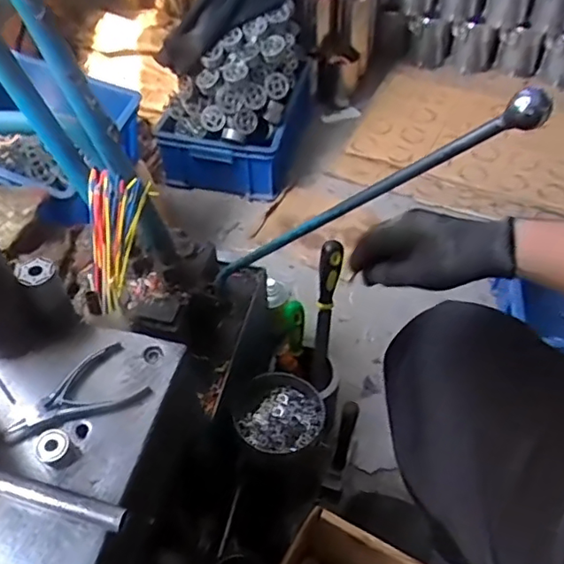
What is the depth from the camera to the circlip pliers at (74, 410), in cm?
56.0
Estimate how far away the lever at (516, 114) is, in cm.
56.6
